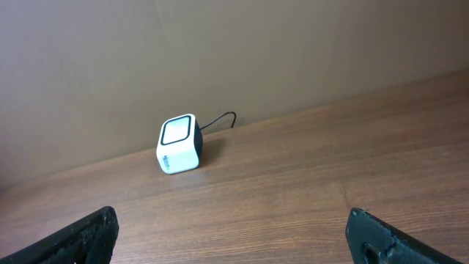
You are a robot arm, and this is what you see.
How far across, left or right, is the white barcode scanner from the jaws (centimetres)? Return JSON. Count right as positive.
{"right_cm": -11.1}
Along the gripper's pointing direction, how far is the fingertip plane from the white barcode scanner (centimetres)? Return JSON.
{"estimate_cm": 38.0}
